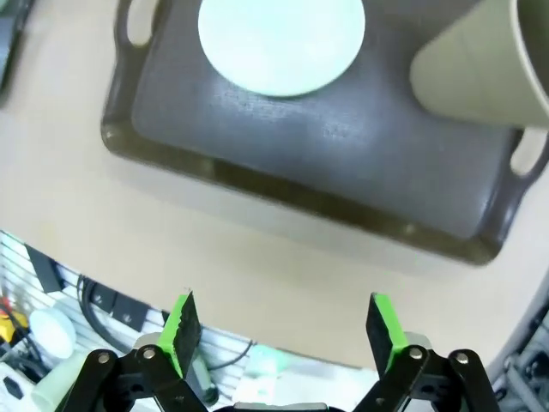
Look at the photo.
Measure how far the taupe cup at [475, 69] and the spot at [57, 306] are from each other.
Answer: Roughly 0.710 m
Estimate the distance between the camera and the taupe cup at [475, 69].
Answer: Roughly 0.123 m
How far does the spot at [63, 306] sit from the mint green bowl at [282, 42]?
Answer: Roughly 0.609 m
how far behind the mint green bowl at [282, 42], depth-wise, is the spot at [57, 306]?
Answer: Roughly 0.307 m
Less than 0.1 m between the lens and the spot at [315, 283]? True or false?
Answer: False
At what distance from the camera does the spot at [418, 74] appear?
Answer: Roughly 0.210 m
